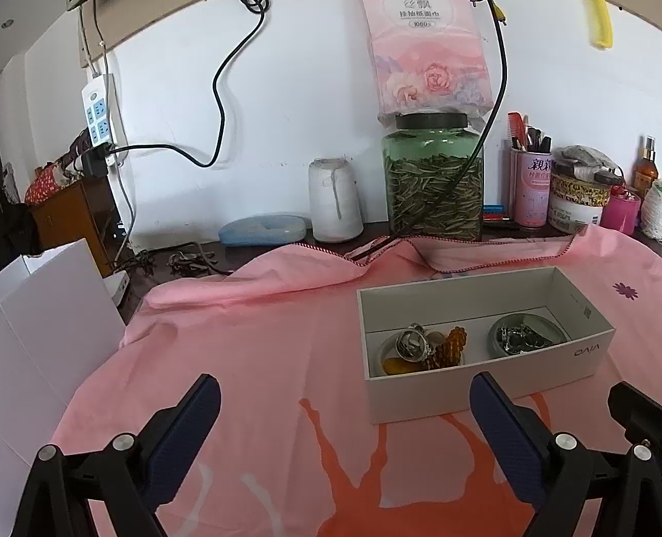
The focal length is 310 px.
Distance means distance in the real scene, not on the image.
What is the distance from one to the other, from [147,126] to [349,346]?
1.685ft

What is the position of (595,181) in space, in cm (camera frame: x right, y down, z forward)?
(38.9, -14.0, 33.1)

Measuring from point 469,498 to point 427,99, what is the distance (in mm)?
348

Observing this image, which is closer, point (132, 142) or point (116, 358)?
point (116, 358)

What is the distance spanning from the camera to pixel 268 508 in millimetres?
140

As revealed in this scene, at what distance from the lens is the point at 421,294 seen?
0.803 feet

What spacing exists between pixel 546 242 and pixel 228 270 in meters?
0.434

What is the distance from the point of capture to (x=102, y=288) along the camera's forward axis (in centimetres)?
24.8

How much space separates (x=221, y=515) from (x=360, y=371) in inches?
5.77

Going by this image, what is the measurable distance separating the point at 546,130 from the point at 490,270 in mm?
287

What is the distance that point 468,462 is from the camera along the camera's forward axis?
0.147m

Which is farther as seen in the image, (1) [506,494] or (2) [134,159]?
(2) [134,159]

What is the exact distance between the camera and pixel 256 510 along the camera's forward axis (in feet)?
0.455

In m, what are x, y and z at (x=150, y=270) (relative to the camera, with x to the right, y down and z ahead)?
(-0.321, 0.000, 0.492)

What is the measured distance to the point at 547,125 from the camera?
14.87 inches

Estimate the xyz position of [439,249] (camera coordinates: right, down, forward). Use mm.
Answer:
(124, -23, 344)

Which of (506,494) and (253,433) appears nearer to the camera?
(506,494)

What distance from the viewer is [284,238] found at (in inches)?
18.35

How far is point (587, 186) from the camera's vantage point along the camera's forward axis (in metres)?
0.326

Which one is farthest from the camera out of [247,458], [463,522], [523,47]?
[523,47]

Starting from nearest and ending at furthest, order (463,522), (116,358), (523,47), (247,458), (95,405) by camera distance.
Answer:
(463,522) < (247,458) < (95,405) < (116,358) < (523,47)

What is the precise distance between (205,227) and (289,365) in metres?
0.389

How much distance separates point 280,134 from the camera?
1.477ft
